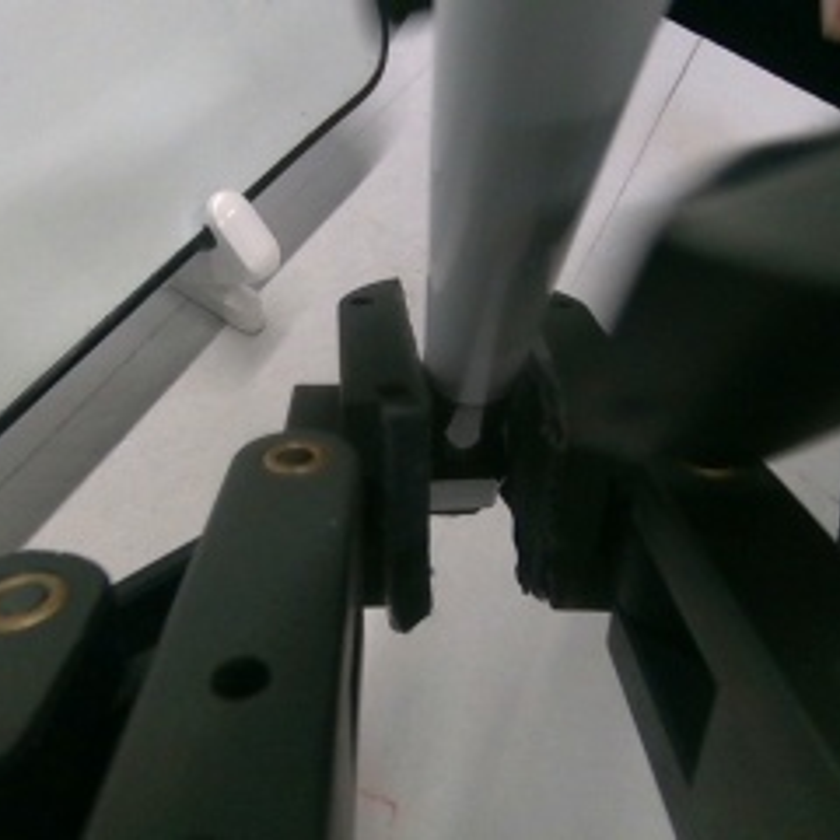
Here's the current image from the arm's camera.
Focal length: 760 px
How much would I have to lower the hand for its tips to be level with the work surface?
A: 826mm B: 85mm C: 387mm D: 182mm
B
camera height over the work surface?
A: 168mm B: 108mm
A
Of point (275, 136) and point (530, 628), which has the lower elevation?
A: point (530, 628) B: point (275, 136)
A
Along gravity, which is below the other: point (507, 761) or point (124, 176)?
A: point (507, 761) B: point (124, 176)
A
